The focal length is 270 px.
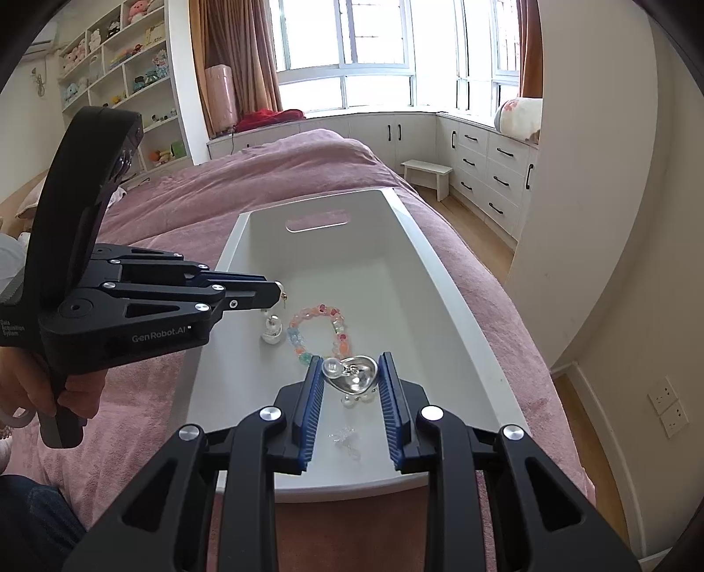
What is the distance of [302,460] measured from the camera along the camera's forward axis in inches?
2.63

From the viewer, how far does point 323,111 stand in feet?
6.447

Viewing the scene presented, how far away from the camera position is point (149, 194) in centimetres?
101.3

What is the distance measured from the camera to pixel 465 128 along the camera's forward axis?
138.9 centimetres

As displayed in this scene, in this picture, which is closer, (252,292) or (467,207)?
(252,292)

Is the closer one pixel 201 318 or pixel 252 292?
pixel 201 318

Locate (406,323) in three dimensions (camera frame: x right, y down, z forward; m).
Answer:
(0.056, 0.031, 0.273)

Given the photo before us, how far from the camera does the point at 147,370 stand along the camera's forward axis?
0.824 feet

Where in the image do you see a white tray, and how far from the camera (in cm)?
[445,282], 17.4 cm

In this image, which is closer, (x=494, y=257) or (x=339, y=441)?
(x=339, y=441)

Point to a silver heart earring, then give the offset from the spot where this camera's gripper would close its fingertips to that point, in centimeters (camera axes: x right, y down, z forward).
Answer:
(354,374), offset (0.0, 0.0, -1.2)

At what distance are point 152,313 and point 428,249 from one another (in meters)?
0.187

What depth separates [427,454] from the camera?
6.4cm

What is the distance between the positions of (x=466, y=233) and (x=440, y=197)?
1.597ft

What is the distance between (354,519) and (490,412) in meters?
0.123

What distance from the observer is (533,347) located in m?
0.247

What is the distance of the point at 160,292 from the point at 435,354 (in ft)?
0.594

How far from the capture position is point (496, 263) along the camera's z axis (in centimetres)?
123.4

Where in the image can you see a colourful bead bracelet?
(322,309)

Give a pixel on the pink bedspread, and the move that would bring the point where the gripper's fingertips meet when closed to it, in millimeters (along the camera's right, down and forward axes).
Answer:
(198,198), offset (-430, -302, 508)

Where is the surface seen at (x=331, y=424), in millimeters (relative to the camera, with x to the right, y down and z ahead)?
(-18, 111, 209)

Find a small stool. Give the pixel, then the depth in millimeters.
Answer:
(427, 174), 1785 millimeters
